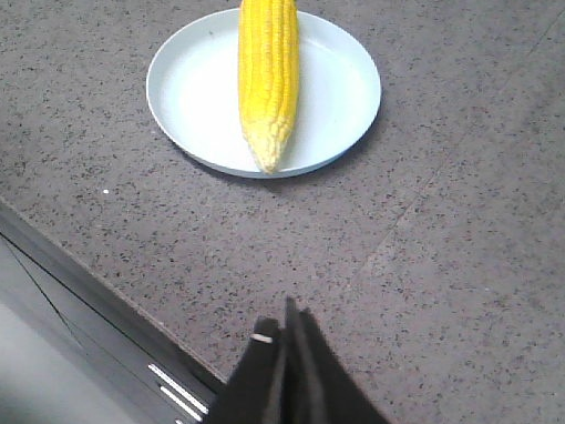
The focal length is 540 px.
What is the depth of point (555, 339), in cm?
34.0
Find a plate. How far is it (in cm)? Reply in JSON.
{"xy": [191, 80], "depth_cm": 45.1}
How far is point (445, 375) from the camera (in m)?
0.33
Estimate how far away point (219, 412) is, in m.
0.08
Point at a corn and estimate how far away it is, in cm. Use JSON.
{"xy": [267, 77], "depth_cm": 39.1}
